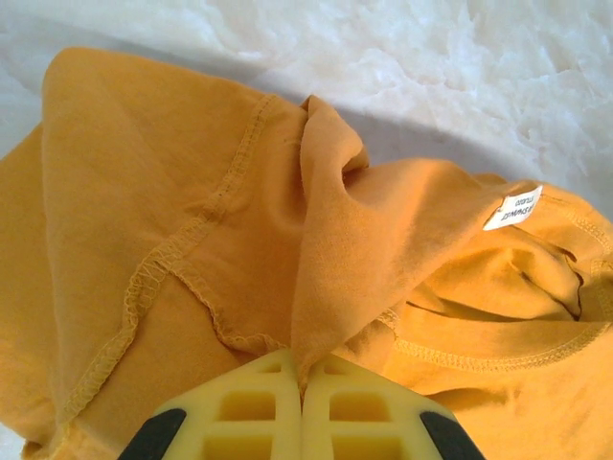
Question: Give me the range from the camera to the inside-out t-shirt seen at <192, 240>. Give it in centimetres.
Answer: 14.7 centimetres

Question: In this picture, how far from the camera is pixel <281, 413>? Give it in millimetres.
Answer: 64 millimetres

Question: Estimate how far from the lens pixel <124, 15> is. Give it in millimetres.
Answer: 198 millimetres

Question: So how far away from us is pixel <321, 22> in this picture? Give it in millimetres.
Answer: 240 millimetres

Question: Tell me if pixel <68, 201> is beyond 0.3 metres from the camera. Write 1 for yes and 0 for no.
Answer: 0

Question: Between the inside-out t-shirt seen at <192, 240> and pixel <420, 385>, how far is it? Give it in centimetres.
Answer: 13.0 centimetres

